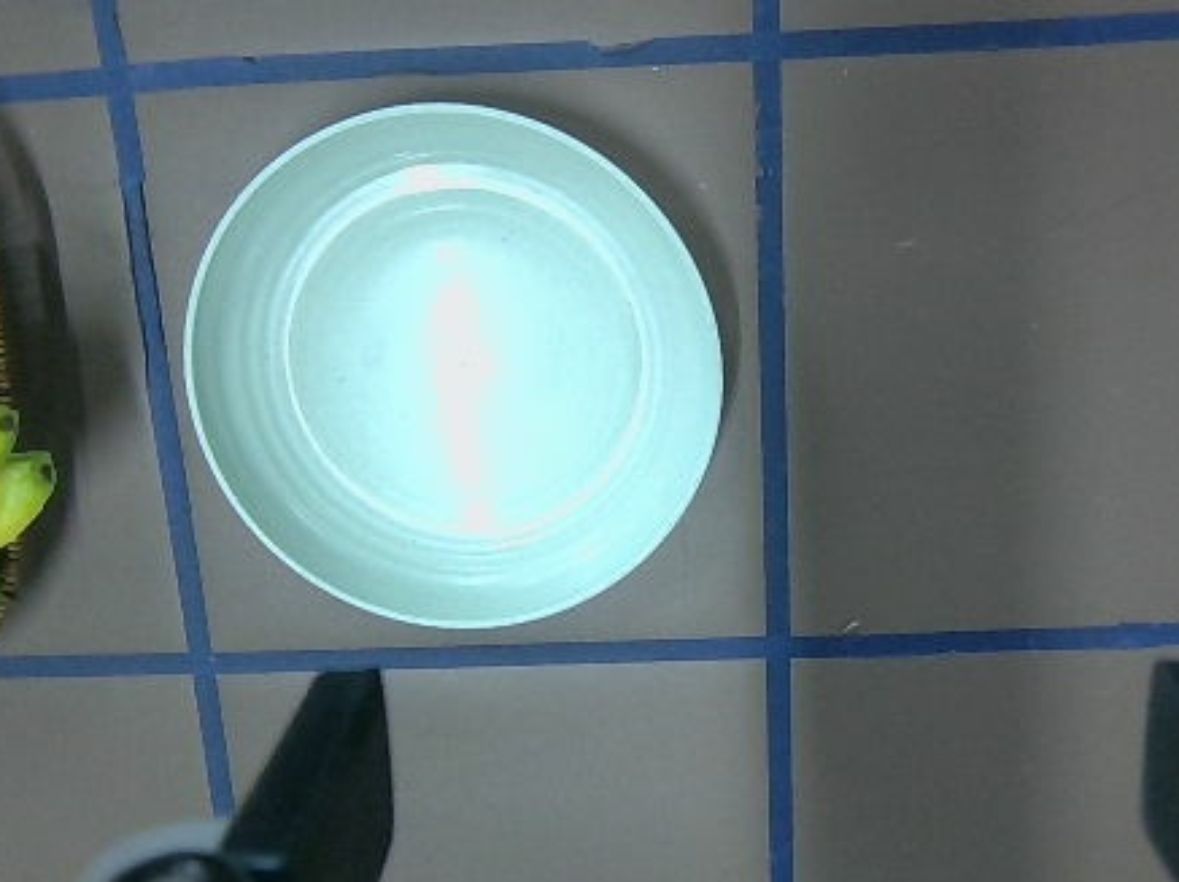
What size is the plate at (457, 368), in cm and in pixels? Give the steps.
Physical size ≈ 19.7 cm
Edge pixels: (260, 173), (643, 557)
Apparent size = sqrt((643 - 260)^2 + (557 - 173)^2) = 542 px
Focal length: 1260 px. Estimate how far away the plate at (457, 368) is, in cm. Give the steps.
Distance = focal length * physical size / apparent size = 1260 * 19.7 / 542 = 45.8 cm
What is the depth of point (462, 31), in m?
0.454
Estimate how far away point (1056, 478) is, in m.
0.492
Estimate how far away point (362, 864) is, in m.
0.132
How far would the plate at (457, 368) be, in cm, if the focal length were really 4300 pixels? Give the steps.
Distance = focal length * physical size / apparent size = 4300 * 19.7 / 542 = 156.3 cm
